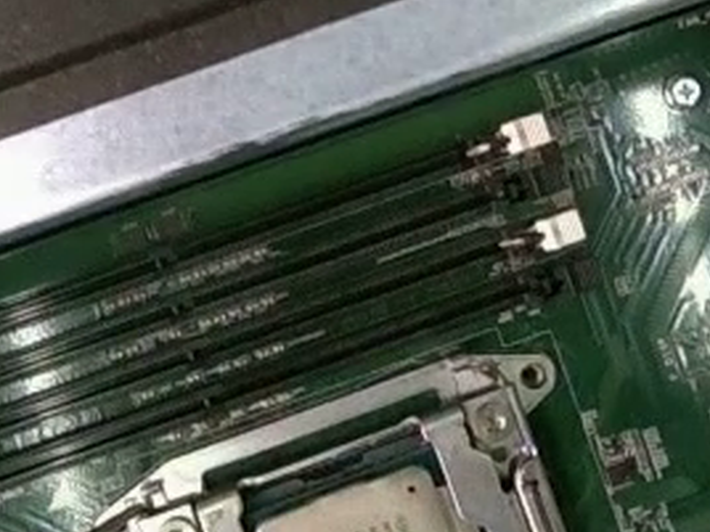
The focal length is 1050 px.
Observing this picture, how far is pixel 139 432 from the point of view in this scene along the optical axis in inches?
8.76

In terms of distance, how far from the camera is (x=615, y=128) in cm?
22.9

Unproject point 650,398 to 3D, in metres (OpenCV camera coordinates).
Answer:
(0.064, 0.028, 0.232)

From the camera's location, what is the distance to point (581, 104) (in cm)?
22.8

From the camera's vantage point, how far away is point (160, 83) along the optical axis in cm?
7.5

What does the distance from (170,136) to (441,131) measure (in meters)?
0.155

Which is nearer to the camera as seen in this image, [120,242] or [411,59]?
[411,59]

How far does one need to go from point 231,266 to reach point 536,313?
2.60 inches

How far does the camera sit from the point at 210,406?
223 mm

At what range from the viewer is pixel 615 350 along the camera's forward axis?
231 millimetres

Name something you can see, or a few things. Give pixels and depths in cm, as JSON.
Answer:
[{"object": "case wall", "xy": [279, 91], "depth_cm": 7.6}]

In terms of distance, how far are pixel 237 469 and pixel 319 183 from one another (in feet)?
0.206

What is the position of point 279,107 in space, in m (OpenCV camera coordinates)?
(-0.006, -0.012, 0.076)

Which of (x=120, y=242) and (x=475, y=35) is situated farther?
(x=120, y=242)

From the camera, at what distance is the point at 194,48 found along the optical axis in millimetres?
75

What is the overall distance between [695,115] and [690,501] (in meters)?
0.084

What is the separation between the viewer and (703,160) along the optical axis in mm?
231

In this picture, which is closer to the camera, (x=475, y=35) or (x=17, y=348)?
(x=475, y=35)
